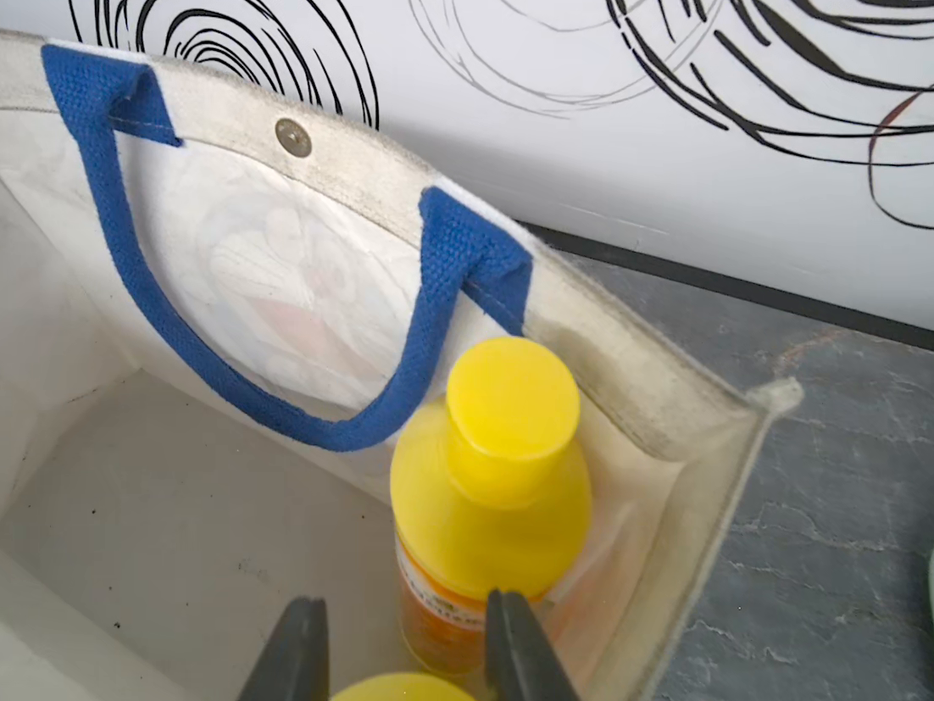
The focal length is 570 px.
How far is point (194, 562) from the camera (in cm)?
32.3
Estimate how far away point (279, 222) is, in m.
0.227
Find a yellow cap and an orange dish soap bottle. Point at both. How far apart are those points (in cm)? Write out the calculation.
Yellow cap: pixel (513, 388), depth ≈ 11.9 cm
Orange dish soap bottle: pixel (490, 473), depth ≈ 11.7 cm
Difference in the image plane ≈ 1.7 cm
Depth difference = 11.9 - 11.7 = 0.2 cm
Distance = sqrt(difference in the image plane^2 + depth difference^2) = sqrt(1.7^2 + 0.2^2) = 1.7 cm
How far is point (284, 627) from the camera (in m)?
0.073
